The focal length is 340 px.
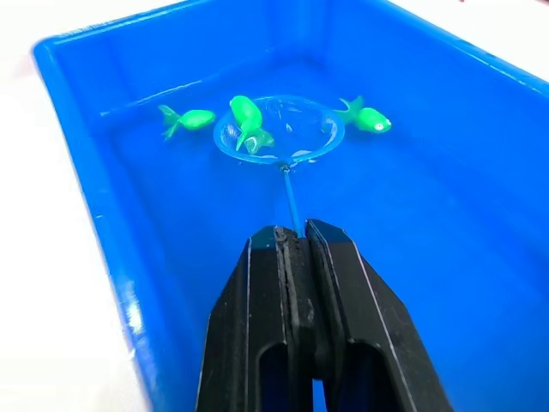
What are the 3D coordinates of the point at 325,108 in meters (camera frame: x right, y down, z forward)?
(0.029, -0.053, 0.190)

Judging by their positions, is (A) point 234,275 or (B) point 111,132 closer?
(A) point 234,275

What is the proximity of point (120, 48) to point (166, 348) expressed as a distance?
19.2 centimetres

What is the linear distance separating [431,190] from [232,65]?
168mm

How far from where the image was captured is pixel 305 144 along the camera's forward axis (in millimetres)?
188

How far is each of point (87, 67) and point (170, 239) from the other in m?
0.12

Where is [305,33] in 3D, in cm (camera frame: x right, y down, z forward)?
(2.4, -13.0, 25.7)

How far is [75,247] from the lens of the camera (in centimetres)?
19.0

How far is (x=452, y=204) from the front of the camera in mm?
187

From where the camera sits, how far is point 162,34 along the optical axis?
0.715 feet

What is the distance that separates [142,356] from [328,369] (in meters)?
0.06

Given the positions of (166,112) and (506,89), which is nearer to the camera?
(506,89)

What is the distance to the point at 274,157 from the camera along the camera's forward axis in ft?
0.58

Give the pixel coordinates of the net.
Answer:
(276,128)

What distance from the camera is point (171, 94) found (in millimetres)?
243

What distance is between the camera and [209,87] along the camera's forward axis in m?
0.25

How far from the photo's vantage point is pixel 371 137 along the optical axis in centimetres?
21.8

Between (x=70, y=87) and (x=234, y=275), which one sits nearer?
(x=234, y=275)
